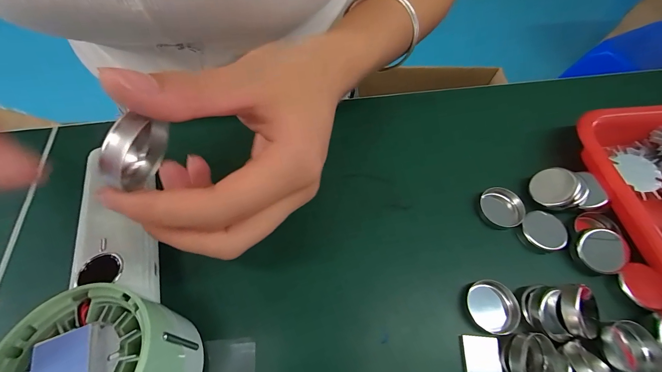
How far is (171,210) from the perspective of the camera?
0.361 ft

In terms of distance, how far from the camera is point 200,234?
120 millimetres

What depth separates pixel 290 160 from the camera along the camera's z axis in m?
0.123

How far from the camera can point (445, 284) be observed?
276 millimetres

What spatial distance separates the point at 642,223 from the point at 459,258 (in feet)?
0.399

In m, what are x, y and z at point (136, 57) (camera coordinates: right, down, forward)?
(-0.145, -0.096, 0.218)

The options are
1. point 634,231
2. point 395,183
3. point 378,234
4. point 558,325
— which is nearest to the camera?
point 558,325

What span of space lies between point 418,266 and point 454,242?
4.9cm

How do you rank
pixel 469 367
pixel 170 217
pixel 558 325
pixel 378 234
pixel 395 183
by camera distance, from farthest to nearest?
pixel 395 183 → pixel 378 234 → pixel 469 367 → pixel 558 325 → pixel 170 217

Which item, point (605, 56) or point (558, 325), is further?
point (605, 56)

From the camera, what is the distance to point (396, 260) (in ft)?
1.070

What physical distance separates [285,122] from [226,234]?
5.4cm

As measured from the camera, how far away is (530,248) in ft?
0.669

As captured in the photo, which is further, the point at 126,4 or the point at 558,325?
the point at 558,325

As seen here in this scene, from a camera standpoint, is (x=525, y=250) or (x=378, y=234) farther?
(x=378, y=234)

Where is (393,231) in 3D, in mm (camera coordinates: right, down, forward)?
(73, 53, 339)

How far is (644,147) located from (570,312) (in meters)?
0.170

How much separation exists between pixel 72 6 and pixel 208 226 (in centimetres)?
12.3

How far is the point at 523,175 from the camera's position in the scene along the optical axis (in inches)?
9.24

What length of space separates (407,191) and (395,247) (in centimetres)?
7.9

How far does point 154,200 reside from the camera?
0.353 feet

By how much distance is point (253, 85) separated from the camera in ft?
0.413

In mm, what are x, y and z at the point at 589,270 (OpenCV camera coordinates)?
(172, 57, 194)
